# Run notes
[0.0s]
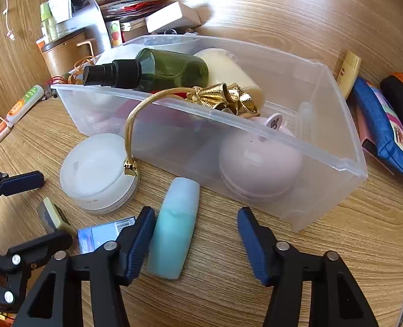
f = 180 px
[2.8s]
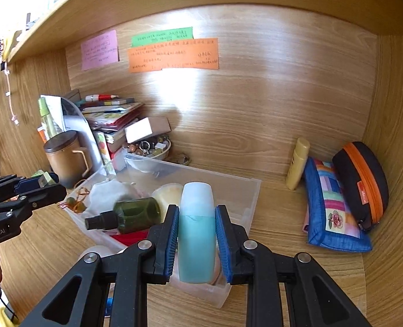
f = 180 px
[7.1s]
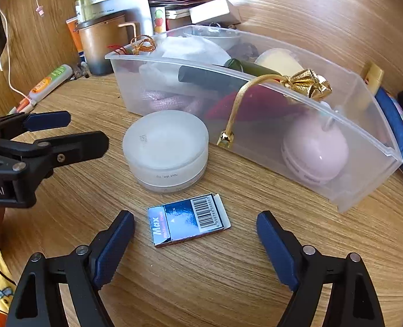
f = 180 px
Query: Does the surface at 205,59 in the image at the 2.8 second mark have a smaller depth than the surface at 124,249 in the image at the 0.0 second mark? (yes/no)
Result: No.
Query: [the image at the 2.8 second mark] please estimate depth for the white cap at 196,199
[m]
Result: Approx. 0.121 meters.
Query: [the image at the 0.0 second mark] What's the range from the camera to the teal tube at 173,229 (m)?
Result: Approx. 0.106 meters.
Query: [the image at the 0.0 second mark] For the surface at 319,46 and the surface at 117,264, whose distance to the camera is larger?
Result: The surface at 319,46.
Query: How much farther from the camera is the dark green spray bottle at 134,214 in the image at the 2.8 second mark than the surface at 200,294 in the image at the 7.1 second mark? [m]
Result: 0.104 meters.
